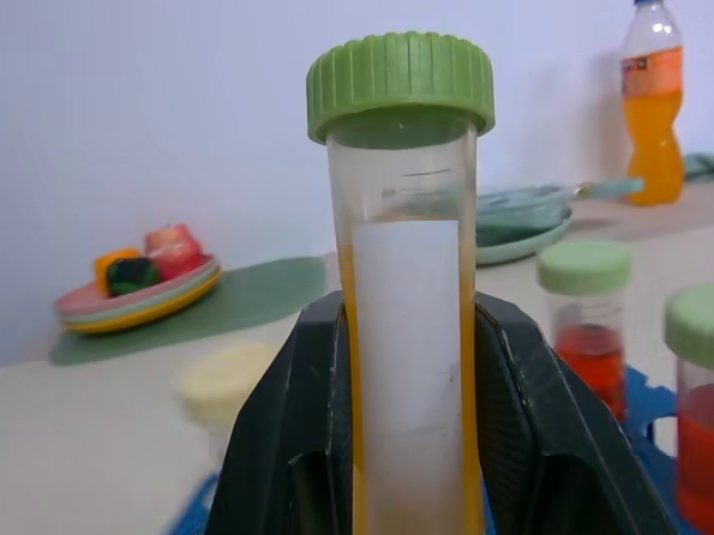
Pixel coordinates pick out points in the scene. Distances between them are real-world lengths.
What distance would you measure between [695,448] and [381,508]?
0.106m

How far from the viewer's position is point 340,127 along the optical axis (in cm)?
8.1

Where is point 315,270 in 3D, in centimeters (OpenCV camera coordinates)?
(-5.3, 0.4, 60.7)

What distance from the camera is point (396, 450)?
0.082 m

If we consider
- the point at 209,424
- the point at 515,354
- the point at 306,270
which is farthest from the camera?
the point at 306,270

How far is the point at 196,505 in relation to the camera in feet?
0.680

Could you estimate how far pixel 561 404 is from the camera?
2.42 inches

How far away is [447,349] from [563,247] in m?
0.127

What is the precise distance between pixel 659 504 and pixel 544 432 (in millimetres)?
14

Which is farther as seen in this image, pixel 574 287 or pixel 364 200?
pixel 574 287

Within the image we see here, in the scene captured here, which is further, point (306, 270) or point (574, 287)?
point (306, 270)

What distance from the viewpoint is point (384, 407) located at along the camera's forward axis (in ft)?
0.267

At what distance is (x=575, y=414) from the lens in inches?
2.38

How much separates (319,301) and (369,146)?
0.101ft

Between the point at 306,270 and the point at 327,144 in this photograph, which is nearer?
the point at 327,144

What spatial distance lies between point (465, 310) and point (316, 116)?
4.2 cm

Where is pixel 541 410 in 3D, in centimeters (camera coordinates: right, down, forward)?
(2.4, 1.9, 6.1)

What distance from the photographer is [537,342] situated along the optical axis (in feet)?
0.242

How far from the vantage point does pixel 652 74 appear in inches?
20.11

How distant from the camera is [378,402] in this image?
8.2 centimetres

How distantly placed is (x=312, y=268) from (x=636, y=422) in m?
0.461

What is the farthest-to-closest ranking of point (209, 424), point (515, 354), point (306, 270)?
point (306, 270)
point (209, 424)
point (515, 354)

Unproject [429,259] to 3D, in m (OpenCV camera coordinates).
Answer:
(0.012, -0.001, 0.079)
